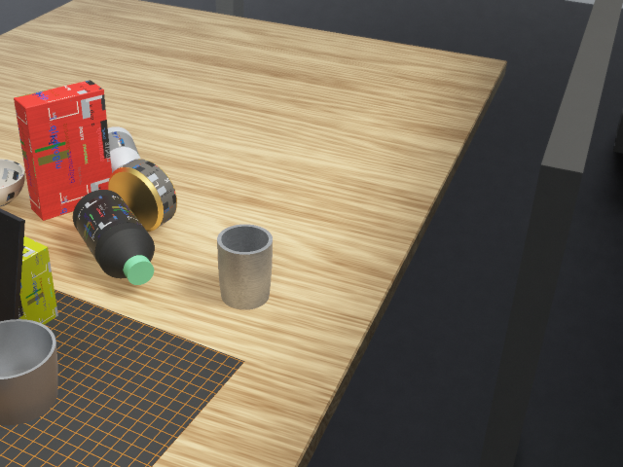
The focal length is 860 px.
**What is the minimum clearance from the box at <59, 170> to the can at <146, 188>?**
3.5 cm

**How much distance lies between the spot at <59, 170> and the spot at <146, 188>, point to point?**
12.3 cm

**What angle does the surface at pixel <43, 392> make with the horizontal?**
85°

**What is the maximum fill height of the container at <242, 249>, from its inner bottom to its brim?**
7.2 cm

